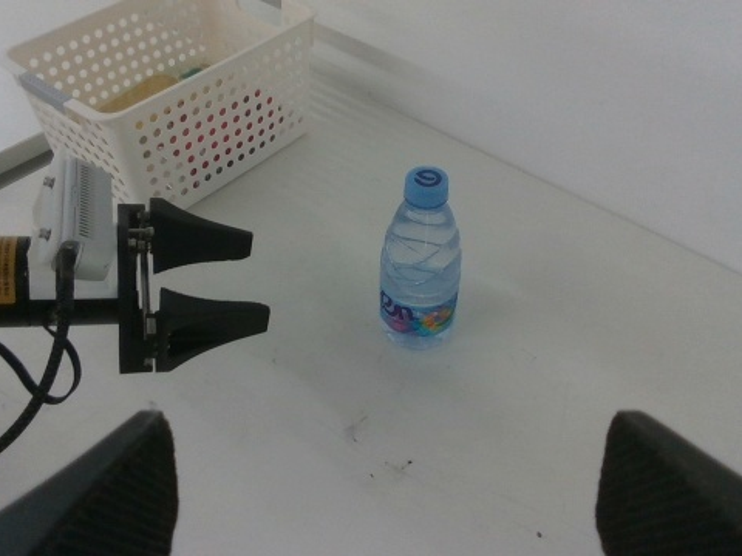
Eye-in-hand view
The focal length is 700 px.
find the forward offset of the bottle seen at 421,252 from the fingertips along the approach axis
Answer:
Approx. 39.1 centimeters
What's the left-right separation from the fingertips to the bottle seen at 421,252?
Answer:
4.4 centimeters to the right
